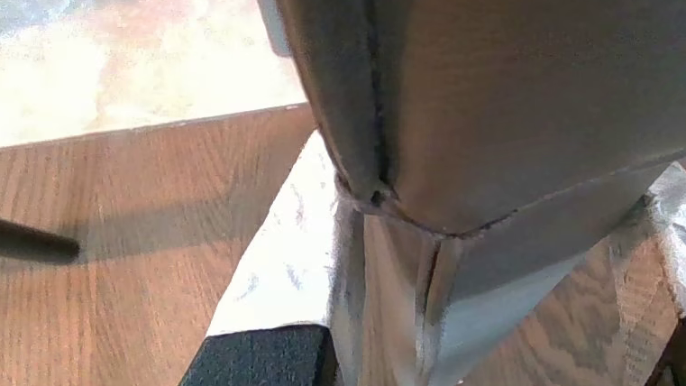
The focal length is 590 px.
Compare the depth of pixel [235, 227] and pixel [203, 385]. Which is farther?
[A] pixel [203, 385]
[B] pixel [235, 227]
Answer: [B]
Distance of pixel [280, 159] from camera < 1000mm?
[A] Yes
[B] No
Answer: [A]
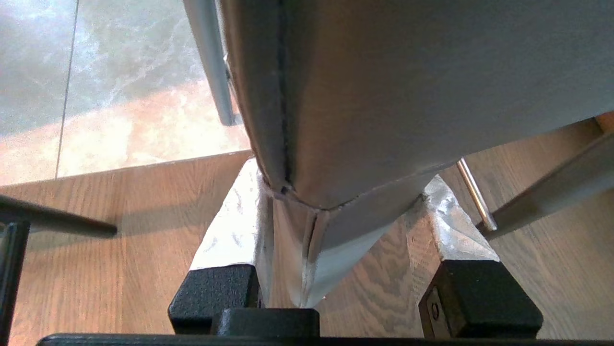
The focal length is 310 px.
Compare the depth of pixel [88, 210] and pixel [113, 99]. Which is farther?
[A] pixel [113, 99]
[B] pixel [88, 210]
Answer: [A]
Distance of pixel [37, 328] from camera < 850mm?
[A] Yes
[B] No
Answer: [A]
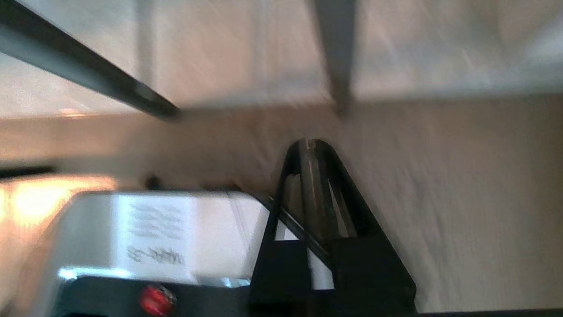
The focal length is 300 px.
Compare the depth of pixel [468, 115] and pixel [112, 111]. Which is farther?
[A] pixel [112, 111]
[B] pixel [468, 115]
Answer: [A]
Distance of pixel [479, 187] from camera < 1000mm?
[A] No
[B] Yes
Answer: [B]
